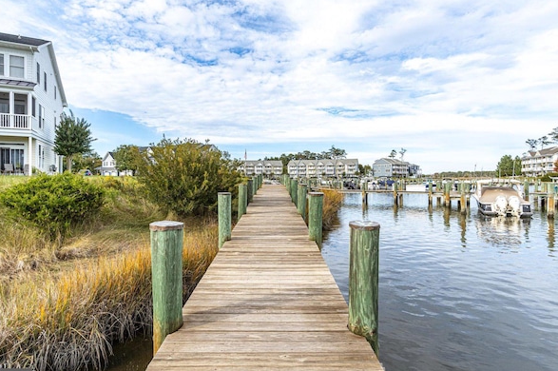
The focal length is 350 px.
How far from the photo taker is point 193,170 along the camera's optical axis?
40.2 ft

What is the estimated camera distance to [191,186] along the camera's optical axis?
12.0 m

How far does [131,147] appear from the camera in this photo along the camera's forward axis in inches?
495

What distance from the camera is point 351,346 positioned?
124 inches

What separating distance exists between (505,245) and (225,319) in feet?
50.7

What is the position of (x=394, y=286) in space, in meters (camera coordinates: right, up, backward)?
(3.14, -2.77, -9.56)

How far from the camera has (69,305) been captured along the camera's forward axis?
174 inches

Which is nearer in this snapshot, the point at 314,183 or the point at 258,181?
the point at 258,181

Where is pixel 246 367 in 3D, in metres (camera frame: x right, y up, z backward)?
(-0.26, -1.47, -2.79)

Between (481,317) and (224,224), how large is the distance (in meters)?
5.95

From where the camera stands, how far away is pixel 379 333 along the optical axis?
674 cm

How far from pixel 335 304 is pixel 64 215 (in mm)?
8063

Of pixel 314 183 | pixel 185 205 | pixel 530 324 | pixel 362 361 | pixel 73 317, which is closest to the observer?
pixel 362 361

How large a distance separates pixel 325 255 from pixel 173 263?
10161 mm

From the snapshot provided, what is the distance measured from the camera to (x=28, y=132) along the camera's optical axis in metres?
20.9

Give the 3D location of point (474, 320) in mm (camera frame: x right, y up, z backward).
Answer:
(4181, -2878, -7511)

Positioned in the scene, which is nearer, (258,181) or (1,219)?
(1,219)

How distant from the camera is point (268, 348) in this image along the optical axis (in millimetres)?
3098

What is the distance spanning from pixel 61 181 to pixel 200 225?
4.34m

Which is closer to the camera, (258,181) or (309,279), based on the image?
(309,279)

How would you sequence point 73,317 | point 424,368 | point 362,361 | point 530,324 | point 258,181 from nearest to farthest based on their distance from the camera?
point 362,361 → point 73,317 → point 424,368 → point 530,324 → point 258,181

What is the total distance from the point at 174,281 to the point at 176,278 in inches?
1.5

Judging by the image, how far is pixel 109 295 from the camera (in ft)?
16.6
